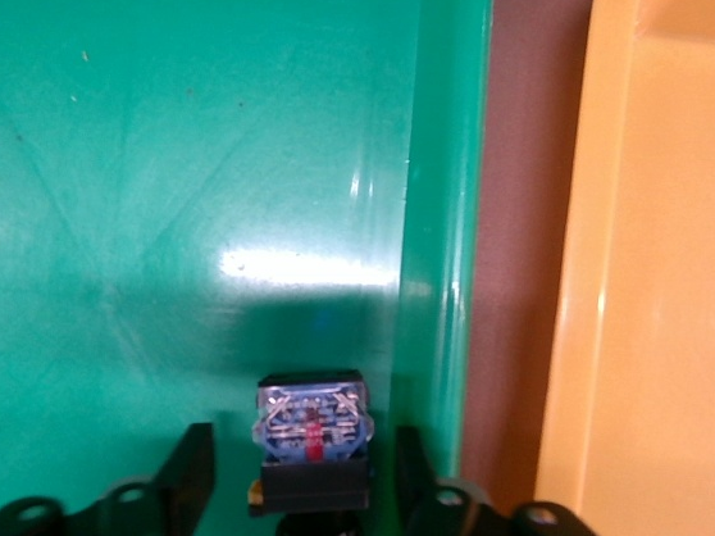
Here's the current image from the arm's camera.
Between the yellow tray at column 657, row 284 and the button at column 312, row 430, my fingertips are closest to the button.
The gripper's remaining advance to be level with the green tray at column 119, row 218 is 2.7 cm.
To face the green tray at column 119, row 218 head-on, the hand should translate 7.0 cm left and 7.7 cm up.
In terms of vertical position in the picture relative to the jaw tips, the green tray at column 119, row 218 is further up.
